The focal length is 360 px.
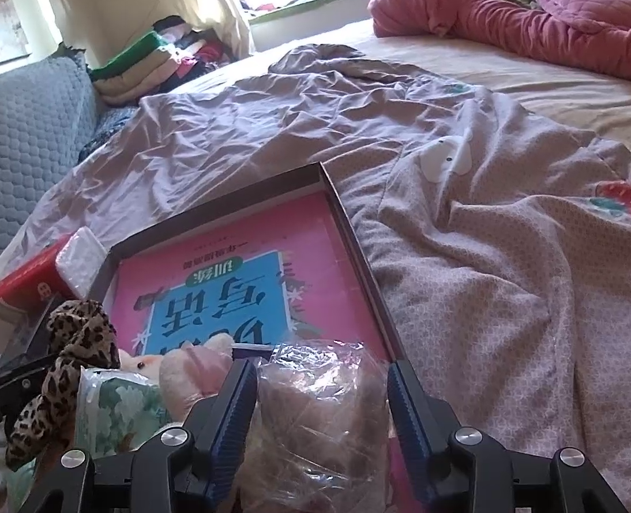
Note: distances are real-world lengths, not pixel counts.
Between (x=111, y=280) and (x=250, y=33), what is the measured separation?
2.554 meters

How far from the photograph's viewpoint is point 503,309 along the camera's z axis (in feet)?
0.531

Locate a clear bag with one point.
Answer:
[326, 412]

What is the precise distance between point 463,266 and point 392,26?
102.8 centimetres

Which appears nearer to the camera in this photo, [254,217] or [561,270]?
[561,270]

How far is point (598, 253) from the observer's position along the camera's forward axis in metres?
0.164

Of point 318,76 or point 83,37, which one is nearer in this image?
point 318,76

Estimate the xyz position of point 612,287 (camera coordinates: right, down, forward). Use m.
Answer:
(0.171, 0.015, 0.152)

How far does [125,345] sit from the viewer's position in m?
0.243

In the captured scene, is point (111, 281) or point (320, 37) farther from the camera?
point (320, 37)

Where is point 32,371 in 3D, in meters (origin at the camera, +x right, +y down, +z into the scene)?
(-0.145, 0.056, 0.131)

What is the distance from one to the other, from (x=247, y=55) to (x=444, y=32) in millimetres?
1896

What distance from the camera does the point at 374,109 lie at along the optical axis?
445mm

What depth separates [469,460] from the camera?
6.3cm

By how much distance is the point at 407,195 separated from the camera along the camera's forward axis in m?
0.250

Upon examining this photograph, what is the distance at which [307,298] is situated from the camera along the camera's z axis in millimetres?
224

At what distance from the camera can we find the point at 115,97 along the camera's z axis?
5.195ft

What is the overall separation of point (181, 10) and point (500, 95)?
8.891ft
